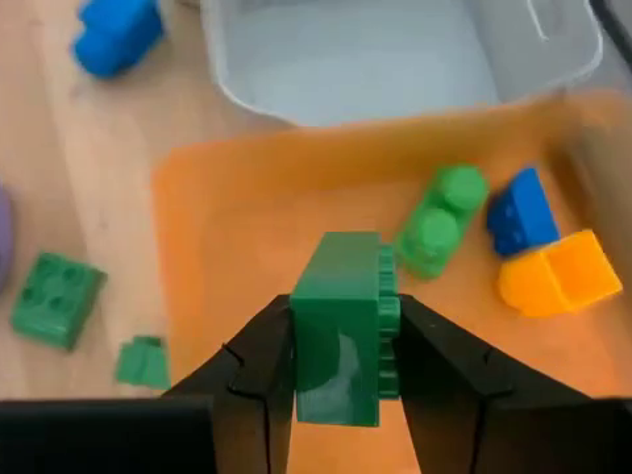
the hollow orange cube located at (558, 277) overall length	56 millimetres
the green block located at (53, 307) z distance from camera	221 millimetres
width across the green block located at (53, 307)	35 millimetres
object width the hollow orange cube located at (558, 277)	32 millimetres
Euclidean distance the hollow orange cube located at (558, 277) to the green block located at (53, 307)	260 millimetres
